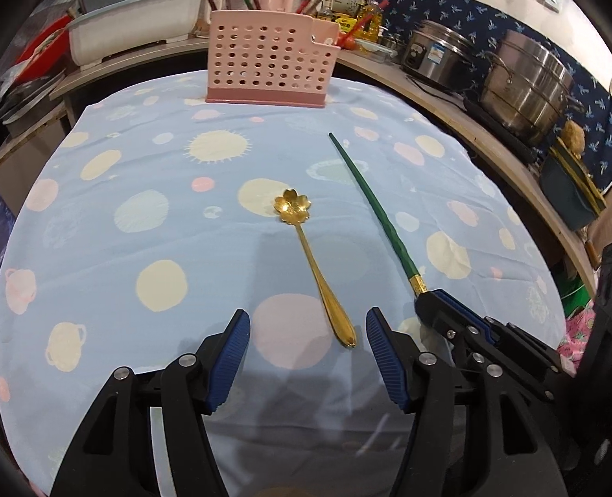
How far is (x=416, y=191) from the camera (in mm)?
240

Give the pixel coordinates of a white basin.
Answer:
[133, 29]

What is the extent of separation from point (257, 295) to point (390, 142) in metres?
0.276

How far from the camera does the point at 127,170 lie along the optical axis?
17.9cm

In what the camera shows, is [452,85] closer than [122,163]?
No

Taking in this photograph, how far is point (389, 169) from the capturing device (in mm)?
253

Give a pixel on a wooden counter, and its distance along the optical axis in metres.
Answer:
[468,127], 0.422 metres

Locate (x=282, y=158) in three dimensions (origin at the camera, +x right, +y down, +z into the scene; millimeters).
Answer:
(-23, -88, 225)

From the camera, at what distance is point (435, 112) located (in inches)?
17.21

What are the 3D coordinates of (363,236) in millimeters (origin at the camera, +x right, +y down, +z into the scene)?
(45, -9, 184)

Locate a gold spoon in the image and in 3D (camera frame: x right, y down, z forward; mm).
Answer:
(312, 264), at (4, 11, 160)

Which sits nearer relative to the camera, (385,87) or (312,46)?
(312,46)

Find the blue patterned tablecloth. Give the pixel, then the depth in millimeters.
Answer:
(148, 212), 158 millimeters

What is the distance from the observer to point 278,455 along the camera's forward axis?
0.088m

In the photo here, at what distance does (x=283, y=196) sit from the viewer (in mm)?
180

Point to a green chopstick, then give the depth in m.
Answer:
[373,205], 0.206 m

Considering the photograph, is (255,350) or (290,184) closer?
(255,350)

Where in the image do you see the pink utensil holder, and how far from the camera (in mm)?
(266, 60), 252 mm

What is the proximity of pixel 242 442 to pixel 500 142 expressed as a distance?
81.1 cm

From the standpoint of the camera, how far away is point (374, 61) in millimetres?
661

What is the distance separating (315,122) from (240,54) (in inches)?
5.76

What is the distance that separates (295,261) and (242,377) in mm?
81

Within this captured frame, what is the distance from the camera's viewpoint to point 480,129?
0.461 m
